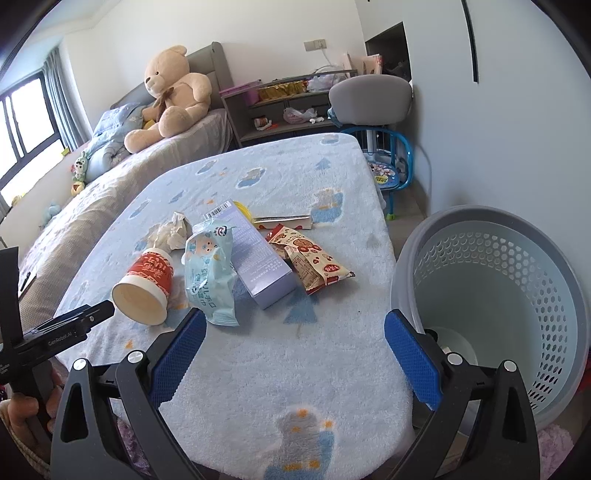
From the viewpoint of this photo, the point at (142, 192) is 61.2 cm away.
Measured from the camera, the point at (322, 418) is 13.2 cm away.
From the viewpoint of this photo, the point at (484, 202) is 41.2 cm away.
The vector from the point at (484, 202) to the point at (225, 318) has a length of 60.1 cm.
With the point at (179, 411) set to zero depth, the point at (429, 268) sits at 10.4 cm.
